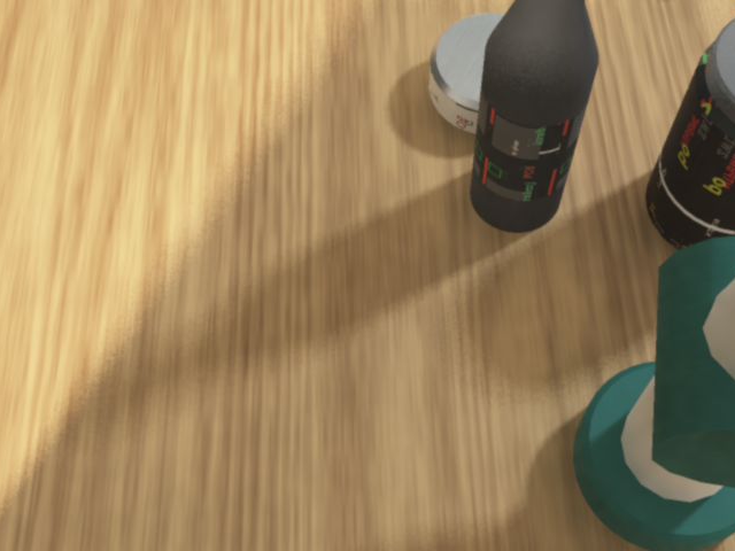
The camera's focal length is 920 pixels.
<question>The surface at [694, 466] is how far from the camera?</question>
<answer>Maybe 38.8 cm.</answer>
<question>Which object, the surface at [519, 31] or the surface at [717, 214], has more distance to the camera?</question>
<answer>Probably the surface at [717, 214].</answer>
<question>Camera-to-surface at [556, 187] range?</question>
<answer>56.1 cm, roughly.</answer>
<question>how far between the surface at [616, 452] and the surface at [517, 115]</question>
<answer>It's about 18.8 cm.</answer>
<question>What is the distance between the camera and the surface at [616, 452]?</question>
<answer>Approximately 49.4 cm.</answer>
